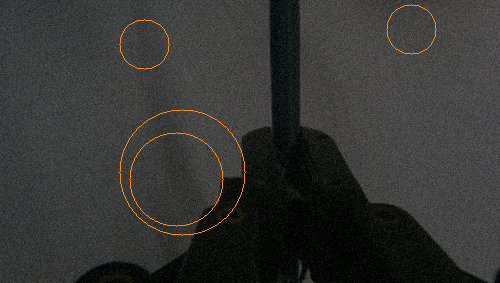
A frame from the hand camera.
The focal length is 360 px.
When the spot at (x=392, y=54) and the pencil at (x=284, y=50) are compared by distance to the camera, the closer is the pencil at (x=284, y=50).
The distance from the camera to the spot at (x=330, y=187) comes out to 7.8 centimetres.
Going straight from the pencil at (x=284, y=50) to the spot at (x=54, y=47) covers 12.0 centimetres.
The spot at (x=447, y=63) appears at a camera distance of 22.9 centimetres.
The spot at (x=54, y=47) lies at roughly 16.2 centimetres from the camera.
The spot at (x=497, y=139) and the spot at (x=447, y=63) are 5.5 centimetres apart.
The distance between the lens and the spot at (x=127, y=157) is 15.4 centimetres.
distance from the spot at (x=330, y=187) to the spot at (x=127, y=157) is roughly 10.3 centimetres
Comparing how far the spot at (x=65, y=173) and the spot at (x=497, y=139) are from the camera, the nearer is the spot at (x=65, y=173).
